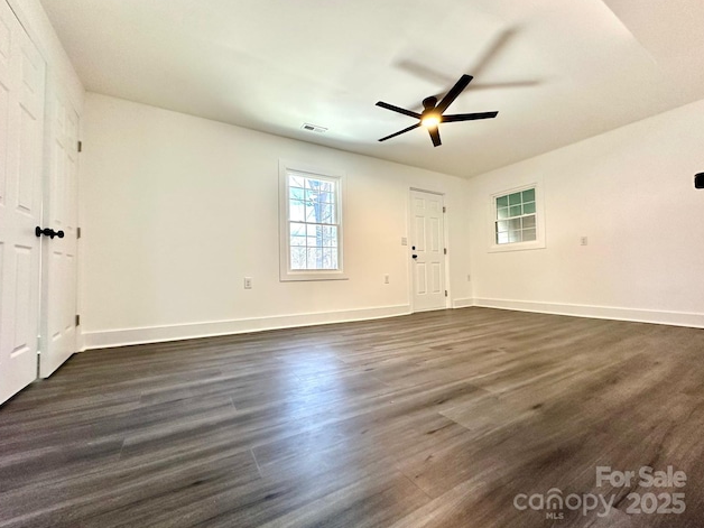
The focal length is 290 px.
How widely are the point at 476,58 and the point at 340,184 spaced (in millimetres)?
2300

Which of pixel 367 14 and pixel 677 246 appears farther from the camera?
pixel 677 246

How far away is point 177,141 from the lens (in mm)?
3282

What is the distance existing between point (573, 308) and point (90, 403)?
547 cm

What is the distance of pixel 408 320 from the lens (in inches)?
168

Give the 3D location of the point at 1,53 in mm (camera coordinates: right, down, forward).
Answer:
(-1867, -1125, 1560)

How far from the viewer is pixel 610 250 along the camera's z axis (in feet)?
13.1

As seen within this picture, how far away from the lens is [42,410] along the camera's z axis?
60.0 inches

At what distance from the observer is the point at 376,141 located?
410cm

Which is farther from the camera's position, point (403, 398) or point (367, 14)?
point (367, 14)

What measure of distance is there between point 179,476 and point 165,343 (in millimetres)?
2376

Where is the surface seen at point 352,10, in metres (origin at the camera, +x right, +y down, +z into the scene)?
(0.00, -1.76, 2.02)

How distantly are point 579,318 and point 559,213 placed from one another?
63.7 inches

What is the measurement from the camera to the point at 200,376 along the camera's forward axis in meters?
2.02

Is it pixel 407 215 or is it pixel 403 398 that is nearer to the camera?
pixel 403 398

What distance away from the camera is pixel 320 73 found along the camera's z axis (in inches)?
105

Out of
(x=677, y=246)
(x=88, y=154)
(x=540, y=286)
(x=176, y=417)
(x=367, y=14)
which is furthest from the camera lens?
(x=540, y=286)

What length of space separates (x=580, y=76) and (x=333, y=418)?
12.0 feet

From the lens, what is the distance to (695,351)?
238cm

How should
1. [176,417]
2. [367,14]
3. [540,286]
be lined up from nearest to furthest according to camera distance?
[176,417], [367,14], [540,286]

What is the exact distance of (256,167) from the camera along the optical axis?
3709 mm

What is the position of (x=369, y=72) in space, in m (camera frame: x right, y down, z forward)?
(0.16, -1.75, 2.66)

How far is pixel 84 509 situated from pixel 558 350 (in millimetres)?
3056
